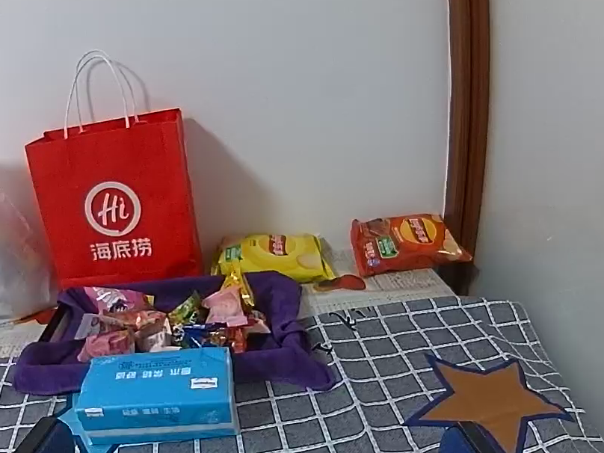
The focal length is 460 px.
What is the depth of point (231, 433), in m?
0.45
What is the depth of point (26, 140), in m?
0.66
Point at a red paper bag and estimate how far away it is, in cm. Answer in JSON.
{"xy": [118, 204], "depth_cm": 63.4}
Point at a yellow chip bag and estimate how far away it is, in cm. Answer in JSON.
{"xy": [274, 253], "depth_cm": 72.9}
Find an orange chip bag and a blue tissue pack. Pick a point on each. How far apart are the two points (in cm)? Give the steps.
Orange chip bag: pixel (406, 242), depth ≈ 73.8 cm
Blue tissue pack: pixel (158, 392), depth ≈ 43.0 cm
Difference in the image plane ≈ 38.8 cm
Depth difference = 73.8 - 43.0 = 30.8 cm
Straight-line distance = √(difference in the image plane² + depth difference²) = √(38.8² + 30.8²) = 49.5 cm
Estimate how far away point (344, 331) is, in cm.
58.9
